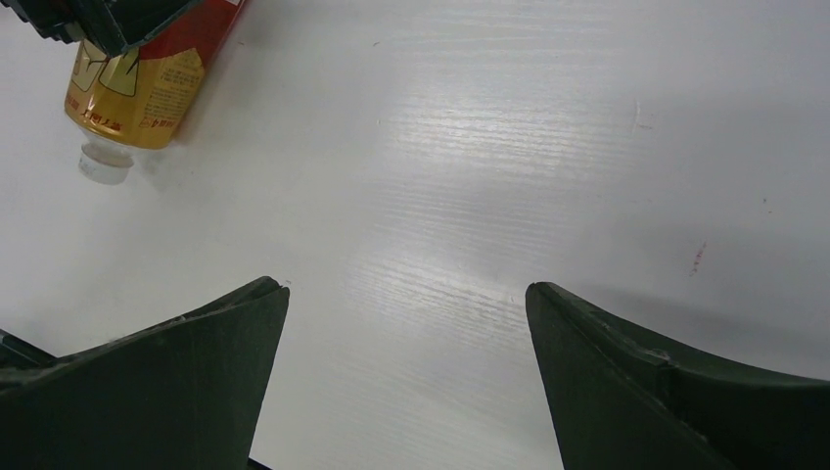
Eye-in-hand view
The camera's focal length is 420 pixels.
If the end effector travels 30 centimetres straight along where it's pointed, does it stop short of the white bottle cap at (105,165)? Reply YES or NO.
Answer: NO.
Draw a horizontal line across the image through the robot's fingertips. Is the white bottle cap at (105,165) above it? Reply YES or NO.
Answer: YES.
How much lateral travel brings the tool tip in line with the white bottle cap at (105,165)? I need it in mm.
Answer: 226 millimetres to the left.
